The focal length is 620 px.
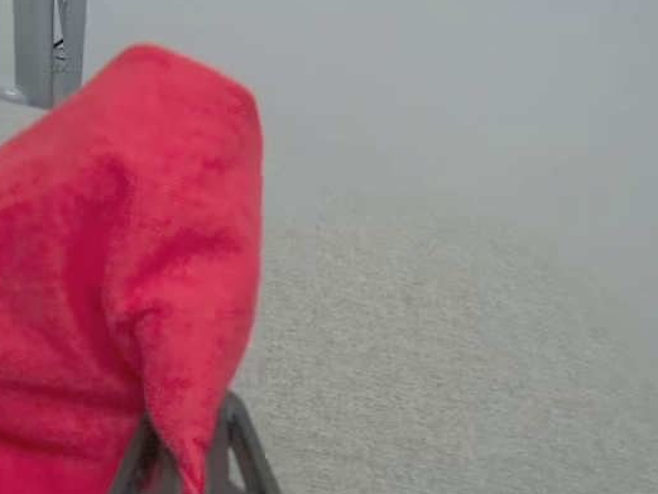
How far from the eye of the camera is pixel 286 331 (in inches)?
10.01

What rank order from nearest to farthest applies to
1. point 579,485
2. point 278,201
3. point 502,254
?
point 579,485, point 278,201, point 502,254

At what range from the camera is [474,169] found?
72.0cm

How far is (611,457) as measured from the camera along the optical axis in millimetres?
266

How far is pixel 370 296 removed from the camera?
0.975ft

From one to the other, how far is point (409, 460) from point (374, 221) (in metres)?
0.166

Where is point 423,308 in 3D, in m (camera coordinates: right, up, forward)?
(0.042, -0.029, 0.304)

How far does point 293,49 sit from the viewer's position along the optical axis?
0.639 metres

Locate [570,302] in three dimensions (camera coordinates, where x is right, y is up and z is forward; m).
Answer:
(0.124, -0.032, 0.366)

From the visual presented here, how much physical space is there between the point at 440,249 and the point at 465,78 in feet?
1.141

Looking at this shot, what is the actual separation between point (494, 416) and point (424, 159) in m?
0.477

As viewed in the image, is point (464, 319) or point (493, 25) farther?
point (493, 25)

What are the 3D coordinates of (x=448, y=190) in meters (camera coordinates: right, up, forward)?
(0.120, 0.056, 0.726)

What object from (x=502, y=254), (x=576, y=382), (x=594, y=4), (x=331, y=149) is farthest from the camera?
(x=331, y=149)

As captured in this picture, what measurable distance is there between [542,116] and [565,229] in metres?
0.137

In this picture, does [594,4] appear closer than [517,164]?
Yes

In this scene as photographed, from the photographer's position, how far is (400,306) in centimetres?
29.9

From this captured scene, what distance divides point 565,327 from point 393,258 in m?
0.090

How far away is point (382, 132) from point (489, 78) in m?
0.105

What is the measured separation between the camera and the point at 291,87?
2.164 ft

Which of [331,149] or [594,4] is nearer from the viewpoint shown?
[594,4]

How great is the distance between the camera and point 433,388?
0.850 ft

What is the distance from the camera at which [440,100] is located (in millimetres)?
676
